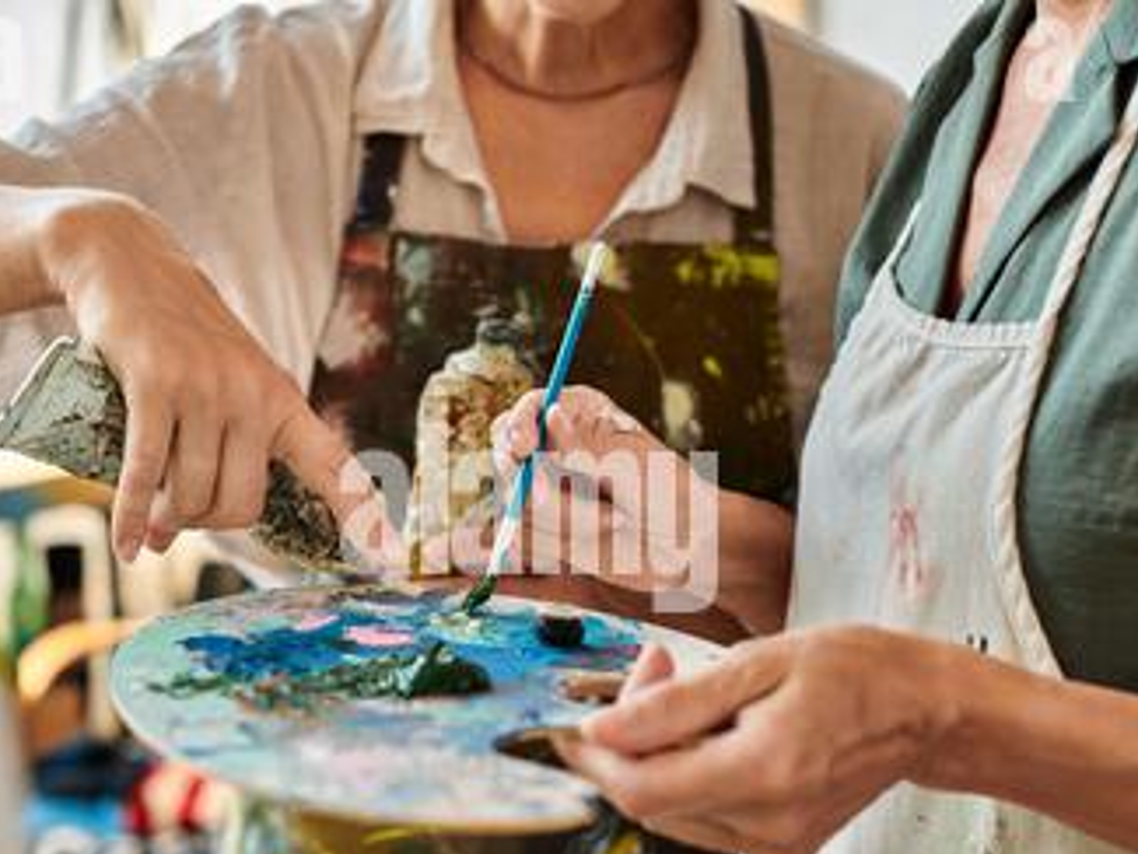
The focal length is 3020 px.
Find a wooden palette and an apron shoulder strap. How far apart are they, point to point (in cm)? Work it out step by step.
Wooden palette: pixel (372, 740), depth: about 145.1 cm
Apron shoulder strap: pixel (761, 138), depth: about 194.3 cm
Gap across the image: about 42.2 cm
Depth gap = 194.3 - 145.1 = 49.2 cm
Distance = sqrt(gap across the image^2 + depth gap^2) = sqrt(42.2^2 + 49.2^2) = 64.8 cm
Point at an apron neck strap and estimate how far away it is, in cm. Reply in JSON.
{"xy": [1104, 187], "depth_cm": 157.1}
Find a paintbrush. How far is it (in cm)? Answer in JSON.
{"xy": [544, 411], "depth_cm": 170.7}
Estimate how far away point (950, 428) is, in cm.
165.0
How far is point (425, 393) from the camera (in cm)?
187.9
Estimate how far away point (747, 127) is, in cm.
193.7
